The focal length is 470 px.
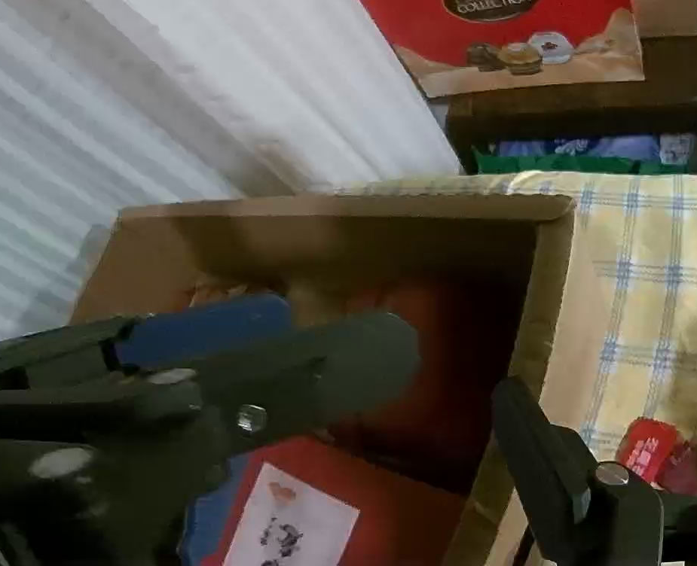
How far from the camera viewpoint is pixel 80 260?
396 millimetres

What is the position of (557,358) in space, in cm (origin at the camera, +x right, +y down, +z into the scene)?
(6.3, 2.4, 12.9)

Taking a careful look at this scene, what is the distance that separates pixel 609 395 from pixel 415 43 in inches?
19.68

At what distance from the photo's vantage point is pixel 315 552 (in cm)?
14.4

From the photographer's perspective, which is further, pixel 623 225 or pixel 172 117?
pixel 172 117

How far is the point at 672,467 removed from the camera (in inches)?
6.34

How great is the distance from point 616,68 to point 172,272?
0.55 m

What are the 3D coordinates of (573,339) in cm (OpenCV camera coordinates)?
(7.6, 2.0, 14.5)

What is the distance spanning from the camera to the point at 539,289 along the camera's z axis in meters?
0.13

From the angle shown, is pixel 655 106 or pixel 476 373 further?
pixel 655 106

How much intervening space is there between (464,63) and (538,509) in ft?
1.91

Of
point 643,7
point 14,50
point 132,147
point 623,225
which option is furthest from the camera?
point 643,7

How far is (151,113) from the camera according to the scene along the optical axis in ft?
1.15

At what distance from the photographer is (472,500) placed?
0.12 meters

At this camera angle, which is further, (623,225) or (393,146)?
(393,146)

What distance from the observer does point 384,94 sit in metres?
0.48

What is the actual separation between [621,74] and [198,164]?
1.626ft

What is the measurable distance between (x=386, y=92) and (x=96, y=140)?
0.30 meters

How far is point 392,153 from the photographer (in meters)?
0.51

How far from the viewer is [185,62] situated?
29.9 cm

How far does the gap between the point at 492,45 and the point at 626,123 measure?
0.20 metres

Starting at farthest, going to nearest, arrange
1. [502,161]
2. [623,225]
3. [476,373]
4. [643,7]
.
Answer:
[502,161]
[643,7]
[623,225]
[476,373]

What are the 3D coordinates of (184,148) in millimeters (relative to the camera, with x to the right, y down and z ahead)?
(-149, -119, 388)
